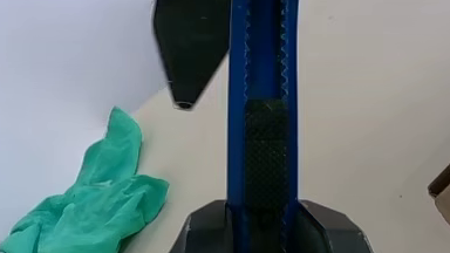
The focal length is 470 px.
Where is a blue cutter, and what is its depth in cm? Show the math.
Pixel: (258, 55)
Edges: (228, 157), (297, 158)
Apparent size = √((297 - 228)² + (158 - 157)²) = 69 px
Real size ≈ 1.3 cm
Distance from the camera = focal length · real size / apparent size = 470 · 1.3 / 69 = 8.9 cm
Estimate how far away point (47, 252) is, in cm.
47.2
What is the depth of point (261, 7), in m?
0.09
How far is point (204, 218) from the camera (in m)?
0.09
